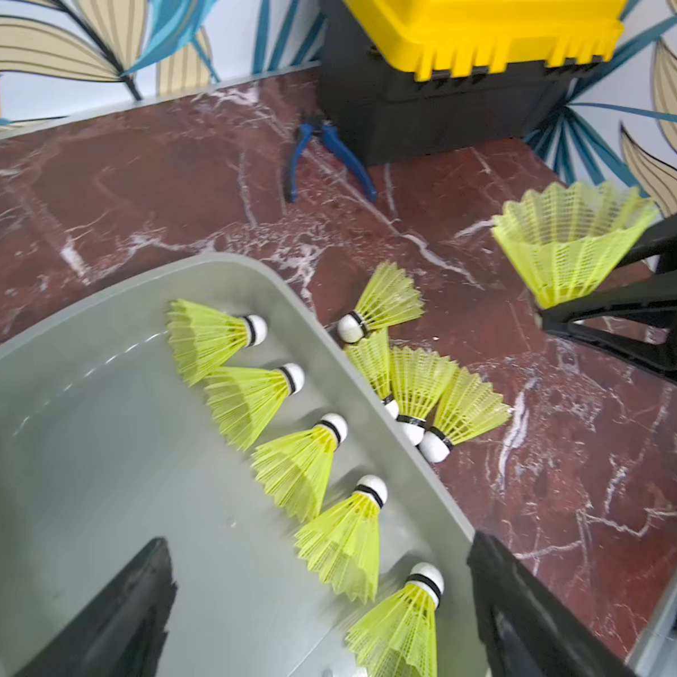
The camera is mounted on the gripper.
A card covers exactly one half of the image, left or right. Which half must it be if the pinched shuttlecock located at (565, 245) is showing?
left
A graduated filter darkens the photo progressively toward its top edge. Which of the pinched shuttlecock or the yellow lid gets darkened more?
the yellow lid
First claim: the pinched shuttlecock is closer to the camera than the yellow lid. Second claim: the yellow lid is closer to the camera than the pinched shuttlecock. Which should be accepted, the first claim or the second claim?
the first claim
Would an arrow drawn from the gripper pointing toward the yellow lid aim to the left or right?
right
